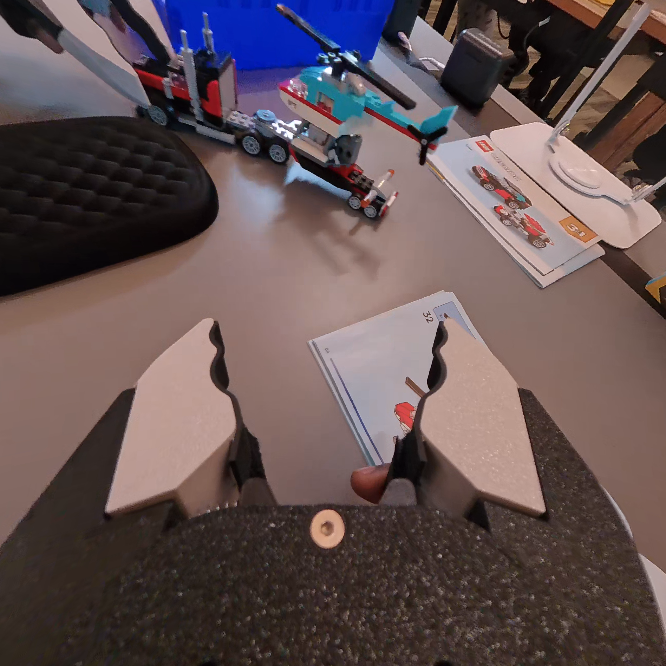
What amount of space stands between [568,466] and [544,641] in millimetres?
38

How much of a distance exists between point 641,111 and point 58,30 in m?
2.784

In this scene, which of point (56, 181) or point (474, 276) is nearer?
point (56, 181)

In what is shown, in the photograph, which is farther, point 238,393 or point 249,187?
point 249,187

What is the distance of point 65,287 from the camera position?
0.564ft

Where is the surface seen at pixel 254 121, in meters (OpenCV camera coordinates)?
(-0.069, -0.185, 0.248)

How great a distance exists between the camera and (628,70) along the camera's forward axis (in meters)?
2.885

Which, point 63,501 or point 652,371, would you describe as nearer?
point 63,501

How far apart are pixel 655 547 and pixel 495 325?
167mm

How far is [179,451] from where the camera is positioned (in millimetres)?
66

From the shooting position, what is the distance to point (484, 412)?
78mm

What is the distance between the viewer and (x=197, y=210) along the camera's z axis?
20.2 centimetres

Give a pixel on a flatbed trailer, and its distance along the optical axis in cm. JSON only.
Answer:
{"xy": [335, 171], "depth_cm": 24.1}

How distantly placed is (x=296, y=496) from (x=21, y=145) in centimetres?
28.5

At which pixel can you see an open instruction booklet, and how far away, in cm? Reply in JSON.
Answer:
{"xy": [375, 368], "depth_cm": 19.2}

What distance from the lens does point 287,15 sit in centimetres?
19.6

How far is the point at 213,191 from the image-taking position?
0.217m

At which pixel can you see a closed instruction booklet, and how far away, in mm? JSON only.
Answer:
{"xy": [514, 208], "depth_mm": 318}

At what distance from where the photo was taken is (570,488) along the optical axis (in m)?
0.060

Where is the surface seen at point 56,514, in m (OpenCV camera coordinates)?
(-0.053, 0.035, 0.055)
